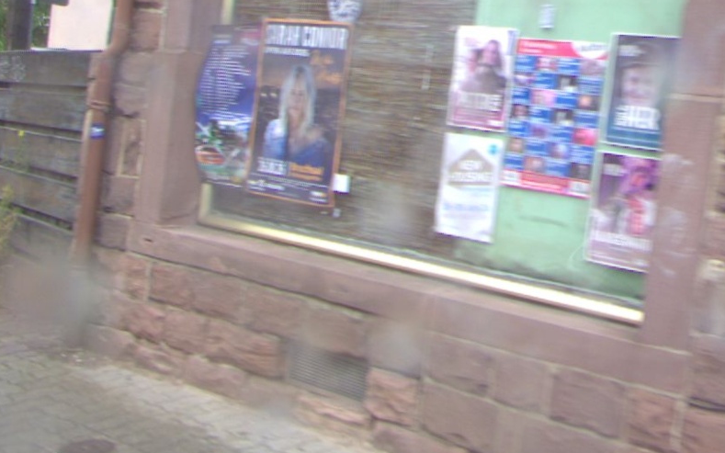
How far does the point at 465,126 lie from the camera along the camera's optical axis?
12.7 feet

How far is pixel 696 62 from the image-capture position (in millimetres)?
2983

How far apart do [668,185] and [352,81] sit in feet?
5.78

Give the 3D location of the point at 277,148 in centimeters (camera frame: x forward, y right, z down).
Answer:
(459, -39, -37)

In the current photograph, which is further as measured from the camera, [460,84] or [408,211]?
[408,211]

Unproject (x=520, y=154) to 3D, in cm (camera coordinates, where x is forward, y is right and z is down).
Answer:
(367, 64, -28)

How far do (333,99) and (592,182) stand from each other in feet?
4.63

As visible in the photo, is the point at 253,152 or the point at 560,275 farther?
the point at 253,152

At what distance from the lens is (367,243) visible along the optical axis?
4.38 metres

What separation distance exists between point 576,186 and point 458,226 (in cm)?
59

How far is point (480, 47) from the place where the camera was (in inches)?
150

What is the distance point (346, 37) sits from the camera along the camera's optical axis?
4308 millimetres

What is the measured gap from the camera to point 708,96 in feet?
9.65

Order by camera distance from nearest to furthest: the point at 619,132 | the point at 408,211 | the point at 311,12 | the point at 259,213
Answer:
the point at 619,132
the point at 408,211
the point at 311,12
the point at 259,213

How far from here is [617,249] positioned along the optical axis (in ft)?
11.1

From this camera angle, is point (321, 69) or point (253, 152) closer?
point (321, 69)

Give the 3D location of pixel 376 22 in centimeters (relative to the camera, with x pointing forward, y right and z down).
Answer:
(422, 7, -91)

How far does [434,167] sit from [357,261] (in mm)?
562

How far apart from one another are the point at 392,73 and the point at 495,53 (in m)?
0.61

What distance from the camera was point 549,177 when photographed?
3579mm

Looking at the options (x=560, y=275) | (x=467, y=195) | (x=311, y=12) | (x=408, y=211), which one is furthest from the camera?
(x=311, y=12)

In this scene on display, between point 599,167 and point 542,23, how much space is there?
0.63 meters

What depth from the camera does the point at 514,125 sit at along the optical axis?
3701 millimetres
